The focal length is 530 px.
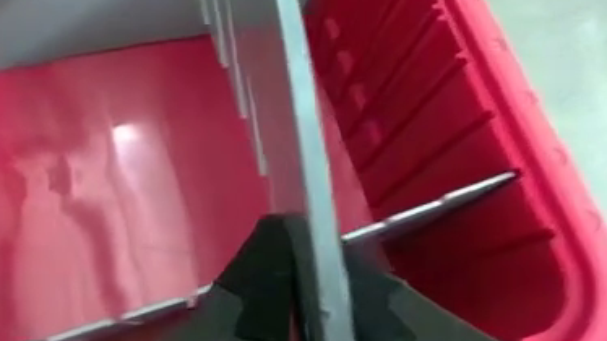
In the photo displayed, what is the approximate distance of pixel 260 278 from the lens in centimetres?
7.7

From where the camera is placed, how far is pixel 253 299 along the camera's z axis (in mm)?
71

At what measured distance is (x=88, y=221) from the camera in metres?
0.382

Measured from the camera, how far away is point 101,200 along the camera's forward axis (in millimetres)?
386

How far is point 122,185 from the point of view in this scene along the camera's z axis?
1.284ft

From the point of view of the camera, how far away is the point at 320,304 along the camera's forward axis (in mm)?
69

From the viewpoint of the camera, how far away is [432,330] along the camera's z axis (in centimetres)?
6.5

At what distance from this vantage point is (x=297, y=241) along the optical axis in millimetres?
83
